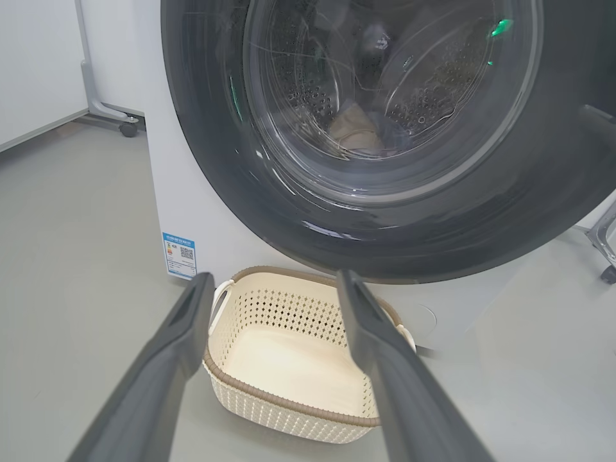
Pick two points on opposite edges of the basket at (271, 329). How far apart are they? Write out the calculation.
True size: about 25.3 cm
Endpoints: (249, 268), (310, 438)
Size in the image = sqrt((310 - 249)^2 + (438 - 268)^2) = 181 px
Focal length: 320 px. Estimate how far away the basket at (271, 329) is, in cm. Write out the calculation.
Depth = focal length * true size / size in the image = 320 * 25.3 / 181 = 44.7 cm
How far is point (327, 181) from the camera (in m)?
0.430
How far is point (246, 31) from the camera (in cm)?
35.0
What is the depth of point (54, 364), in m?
0.417
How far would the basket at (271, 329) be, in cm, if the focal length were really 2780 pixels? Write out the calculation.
Depth = focal length * true size / size in the image = 2780 * 25.3 / 181 = 388.6 cm
